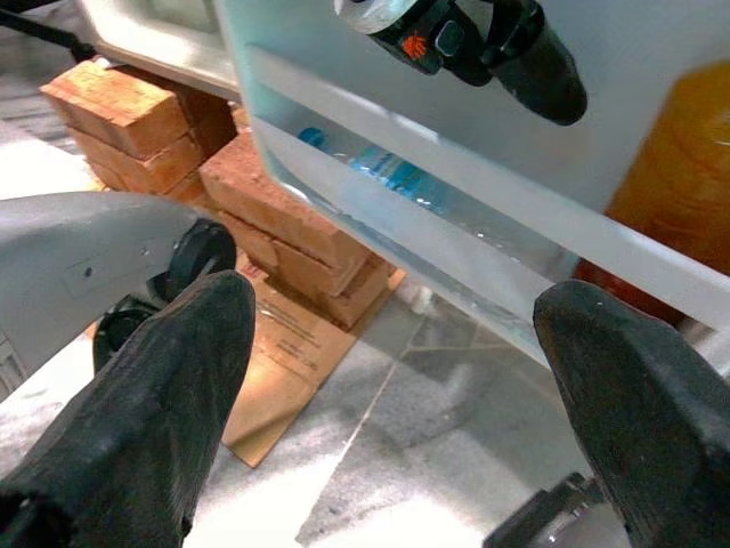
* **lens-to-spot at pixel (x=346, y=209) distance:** 33.5 cm
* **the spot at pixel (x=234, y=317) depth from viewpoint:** 8.8 cm
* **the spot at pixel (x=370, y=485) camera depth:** 57.7 cm
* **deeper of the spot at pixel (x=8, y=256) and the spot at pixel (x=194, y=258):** the spot at pixel (x=194, y=258)
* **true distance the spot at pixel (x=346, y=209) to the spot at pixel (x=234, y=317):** 25.3 cm
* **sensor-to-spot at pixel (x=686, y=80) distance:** 18.3 cm
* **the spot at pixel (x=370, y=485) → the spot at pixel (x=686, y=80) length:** 54.1 cm
